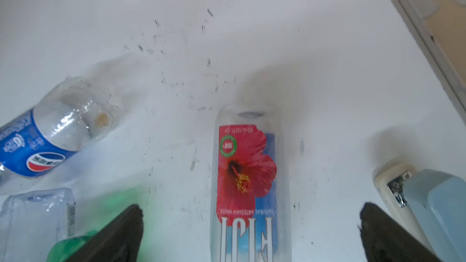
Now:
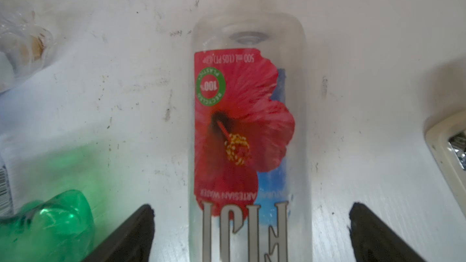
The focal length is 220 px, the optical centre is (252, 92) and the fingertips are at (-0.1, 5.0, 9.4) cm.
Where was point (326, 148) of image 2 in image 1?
[305, 191]
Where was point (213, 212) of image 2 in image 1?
[228, 223]
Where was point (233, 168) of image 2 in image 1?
[240, 196]
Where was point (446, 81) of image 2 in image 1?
[385, 144]
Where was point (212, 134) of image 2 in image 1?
[228, 175]
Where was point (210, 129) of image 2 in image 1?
[227, 172]
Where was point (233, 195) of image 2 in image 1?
[240, 212]
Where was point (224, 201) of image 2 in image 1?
[235, 216]
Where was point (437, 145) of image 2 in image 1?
[380, 188]
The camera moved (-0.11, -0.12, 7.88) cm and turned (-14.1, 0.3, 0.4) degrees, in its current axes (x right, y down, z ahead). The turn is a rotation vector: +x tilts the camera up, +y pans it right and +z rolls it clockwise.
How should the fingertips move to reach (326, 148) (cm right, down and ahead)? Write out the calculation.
In image 1: (305, 191)
Lens distortion: small
Corrected for the turn = (305, 191) rotated by (14.1, -0.3, -0.4) degrees = (300, 131)
Disparity in x = 300 - 326 = -26 px
Pixels from centre = 300 - 252 = 48 px
Depth = (focal length × move right - pixels from centre × move ahead) / disparity = (220 × (-0.11) - 48 × 7.88) / (-26) = (-24.2 - 378.24) / (-26) = -402.44 / (-26) = 15.5 cm
Right of the camera ≈ 5.2 cm
Down from the camera ≈ 3.7 cm
Offset = (right, down, depth) - fingertips = (5.2, 3.7, 15.5) - (-0.1, 5.0, 9.4) = (5.3, -1.3, 6.1) cm
Would the fingertips close on that exact spot? no
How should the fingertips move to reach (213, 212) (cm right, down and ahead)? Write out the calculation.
In image 1: (228, 223)
Lens distortion: small, but non-square pixels can throw off triangulation
Depth by eye ≈ 9.6 cm
Right of the camera ≈ -1.7 cm
Down from the camera ≈ 4.9 cm
Offset = (right, down, depth) - fingertips = (-1.7, 4.9, 9.6) - (-0.1, 5.0, 9.4) = (-1.6, -0.1, 0.2) cm
Would the fingertips close on that exact spot? yes
